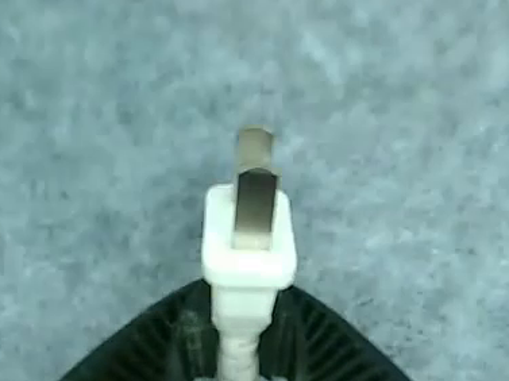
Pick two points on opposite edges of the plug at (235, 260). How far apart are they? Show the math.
Actual size ~ 1.5 cm
Edges: (202, 264), (296, 255)
Size in the image = sqrt((296 - 202)**2 + (264 - 255)**2) = 94 px
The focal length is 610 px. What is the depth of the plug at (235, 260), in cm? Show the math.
Distance from the camera = focal length * actual size / size in the image = 610 * 1.5 / 94 = 9.7 cm
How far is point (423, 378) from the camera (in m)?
0.142
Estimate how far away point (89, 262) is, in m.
0.129
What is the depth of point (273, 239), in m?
0.096
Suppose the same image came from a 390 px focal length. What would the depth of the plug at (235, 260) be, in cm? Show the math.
Distance from the camera = focal length * actual size / size in the image = 390 * 1.5 / 94 = 6.2 cm
